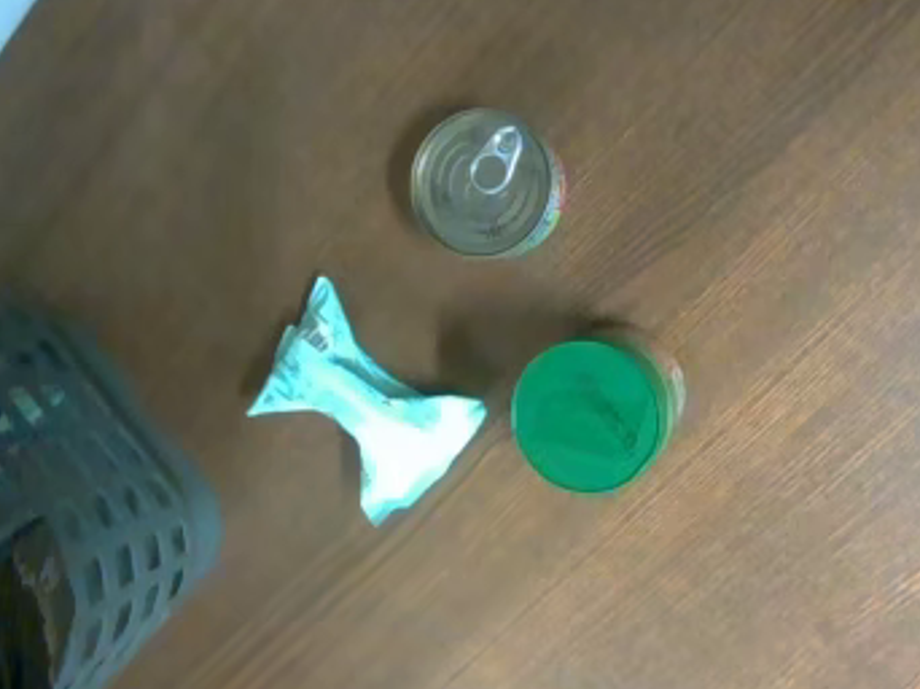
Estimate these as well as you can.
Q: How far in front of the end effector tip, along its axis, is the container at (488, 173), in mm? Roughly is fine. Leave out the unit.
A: 345
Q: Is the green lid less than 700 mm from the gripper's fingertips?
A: yes
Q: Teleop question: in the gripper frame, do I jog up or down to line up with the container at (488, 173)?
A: down
